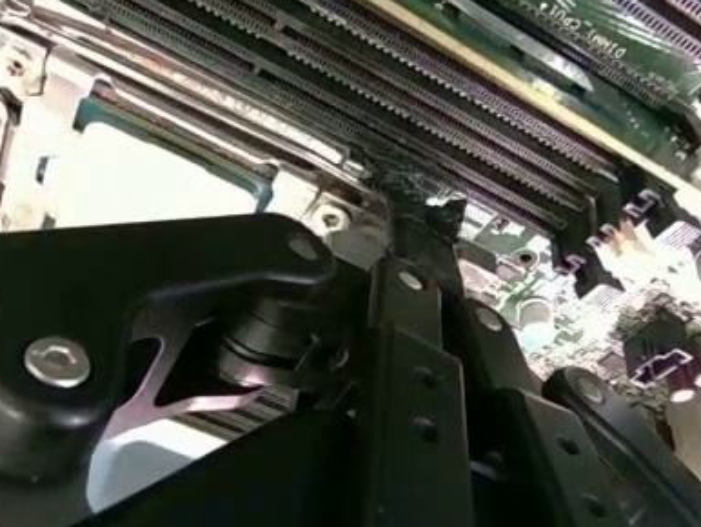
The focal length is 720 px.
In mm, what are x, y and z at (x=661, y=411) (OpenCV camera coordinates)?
(85, 41, 197)

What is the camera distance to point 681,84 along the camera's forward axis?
13.1cm

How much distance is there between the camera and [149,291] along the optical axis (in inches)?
3.46

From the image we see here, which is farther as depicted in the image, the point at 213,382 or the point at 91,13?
the point at 91,13

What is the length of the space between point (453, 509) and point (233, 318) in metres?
0.048

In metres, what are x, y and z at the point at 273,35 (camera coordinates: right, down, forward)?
(-0.014, -0.041, 0.131)

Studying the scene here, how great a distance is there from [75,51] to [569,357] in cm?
13.6

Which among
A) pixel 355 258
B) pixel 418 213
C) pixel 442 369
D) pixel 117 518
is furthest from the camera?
pixel 418 213

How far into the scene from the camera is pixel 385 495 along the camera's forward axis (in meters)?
0.069

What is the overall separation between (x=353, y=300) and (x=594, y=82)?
0.180 ft

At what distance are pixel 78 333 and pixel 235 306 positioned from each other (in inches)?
1.19

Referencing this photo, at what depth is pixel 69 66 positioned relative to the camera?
137mm

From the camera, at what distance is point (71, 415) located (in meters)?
0.068

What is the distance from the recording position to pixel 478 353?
112mm

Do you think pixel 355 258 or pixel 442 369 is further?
pixel 355 258

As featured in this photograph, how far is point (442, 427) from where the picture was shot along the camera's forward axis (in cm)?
8.3

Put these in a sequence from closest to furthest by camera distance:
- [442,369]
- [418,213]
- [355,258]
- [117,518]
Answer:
[117,518] < [442,369] < [355,258] < [418,213]

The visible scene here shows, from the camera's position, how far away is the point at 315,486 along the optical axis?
76mm

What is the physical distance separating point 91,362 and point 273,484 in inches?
0.89

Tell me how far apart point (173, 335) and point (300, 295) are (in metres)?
0.021

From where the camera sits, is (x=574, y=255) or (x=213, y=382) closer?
(x=213, y=382)

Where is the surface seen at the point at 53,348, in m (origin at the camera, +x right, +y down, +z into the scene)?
(-0.030, 0.009, 0.073)

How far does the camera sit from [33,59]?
0.137 metres
